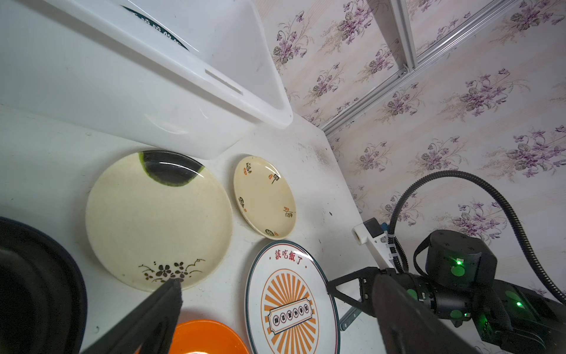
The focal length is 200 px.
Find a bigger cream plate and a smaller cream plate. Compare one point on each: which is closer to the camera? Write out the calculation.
Bigger cream plate: pixel (160, 209), depth ≈ 22.6 cm
Smaller cream plate: pixel (262, 191), depth ≈ 37.5 cm
Compare the depths: 22.6 < 37.5
Answer: bigger cream plate
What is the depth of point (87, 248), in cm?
17.0
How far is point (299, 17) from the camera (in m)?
0.514
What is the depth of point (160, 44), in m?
0.134
